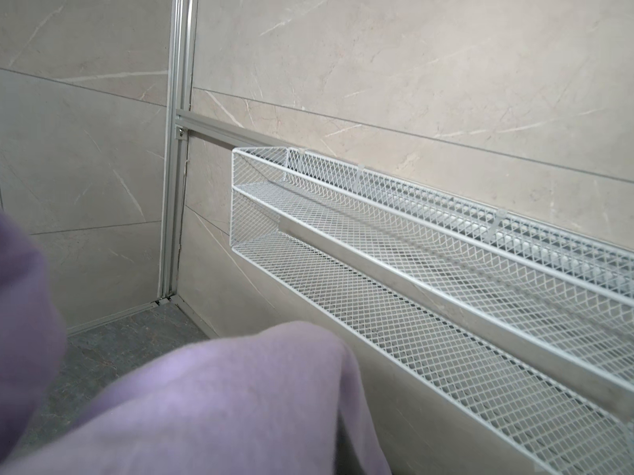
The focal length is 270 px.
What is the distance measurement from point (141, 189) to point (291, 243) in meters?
0.413

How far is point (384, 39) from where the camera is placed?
0.320 meters

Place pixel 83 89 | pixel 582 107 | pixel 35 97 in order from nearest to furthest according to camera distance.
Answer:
pixel 582 107
pixel 35 97
pixel 83 89

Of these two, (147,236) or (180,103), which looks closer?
(180,103)

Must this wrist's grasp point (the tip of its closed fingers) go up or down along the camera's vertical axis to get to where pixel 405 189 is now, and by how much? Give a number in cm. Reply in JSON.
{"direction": "up", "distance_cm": 10.1}

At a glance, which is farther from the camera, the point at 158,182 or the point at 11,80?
the point at 158,182

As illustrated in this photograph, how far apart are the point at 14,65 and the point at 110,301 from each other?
456 mm

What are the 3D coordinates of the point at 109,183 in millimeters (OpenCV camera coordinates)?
(-433, -104, 533)

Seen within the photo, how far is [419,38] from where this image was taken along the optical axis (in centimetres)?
29.8

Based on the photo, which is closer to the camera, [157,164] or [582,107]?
[582,107]

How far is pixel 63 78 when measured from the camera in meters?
0.428

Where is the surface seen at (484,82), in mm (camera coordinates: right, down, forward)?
(164, -143, 270)

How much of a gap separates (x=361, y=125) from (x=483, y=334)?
274 mm

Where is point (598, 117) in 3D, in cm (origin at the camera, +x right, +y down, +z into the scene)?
(23.1, -9.2, 23.1)

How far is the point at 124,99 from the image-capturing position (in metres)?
0.504

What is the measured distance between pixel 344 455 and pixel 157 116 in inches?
26.66

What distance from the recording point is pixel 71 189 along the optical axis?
488 millimetres

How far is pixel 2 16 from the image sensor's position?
1.177 feet

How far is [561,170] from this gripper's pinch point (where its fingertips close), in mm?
291

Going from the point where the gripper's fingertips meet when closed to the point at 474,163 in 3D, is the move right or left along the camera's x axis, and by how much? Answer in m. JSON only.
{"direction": "right", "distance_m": 0.168}

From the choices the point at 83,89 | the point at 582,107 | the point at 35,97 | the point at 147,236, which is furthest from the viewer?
the point at 147,236

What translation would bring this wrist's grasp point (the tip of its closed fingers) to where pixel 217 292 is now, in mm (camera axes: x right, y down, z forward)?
(-228, 70, 515)

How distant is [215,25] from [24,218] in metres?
0.478

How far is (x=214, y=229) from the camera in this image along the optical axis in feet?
1.912

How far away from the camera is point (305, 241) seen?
17.13 inches

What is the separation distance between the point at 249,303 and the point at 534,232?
0.469 meters

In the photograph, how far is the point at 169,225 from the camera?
651mm
